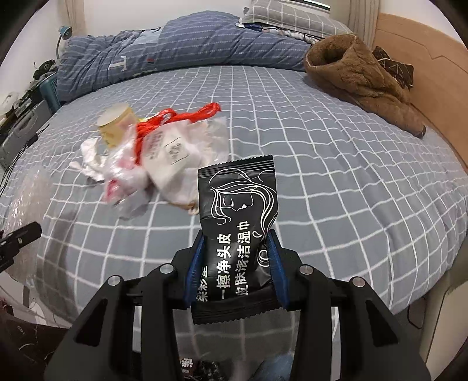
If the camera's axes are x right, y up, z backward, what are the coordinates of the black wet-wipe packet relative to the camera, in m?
(-0.001, -0.001, -0.128)
